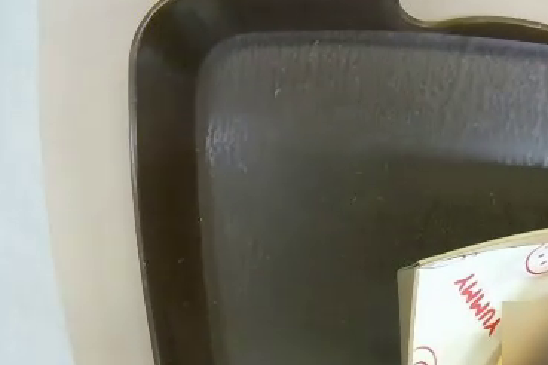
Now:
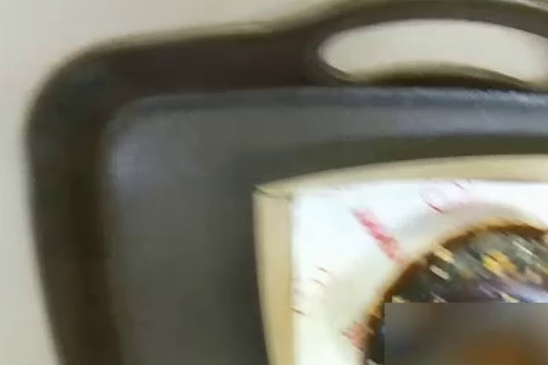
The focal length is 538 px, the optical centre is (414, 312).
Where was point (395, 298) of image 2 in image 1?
moved
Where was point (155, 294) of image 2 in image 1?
[233, 206]
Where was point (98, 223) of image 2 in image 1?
[189, 138]
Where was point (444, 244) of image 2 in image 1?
moved
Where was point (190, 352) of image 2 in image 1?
[259, 263]
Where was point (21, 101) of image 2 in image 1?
[129, 32]
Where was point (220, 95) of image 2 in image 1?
[306, 33]
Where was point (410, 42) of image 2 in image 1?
out of view
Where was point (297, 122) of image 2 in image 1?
[372, 60]
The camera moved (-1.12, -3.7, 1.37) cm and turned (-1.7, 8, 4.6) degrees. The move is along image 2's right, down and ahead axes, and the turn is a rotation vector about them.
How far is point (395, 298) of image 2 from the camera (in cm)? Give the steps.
Match in image 1: it moved, so can't triangulate
Estimated depth: about 16.9 cm
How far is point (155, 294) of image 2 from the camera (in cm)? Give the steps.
Match in image 1: (233, 206)
Lens distortion: too large to triangulate
Estimated depth: about 18.9 cm
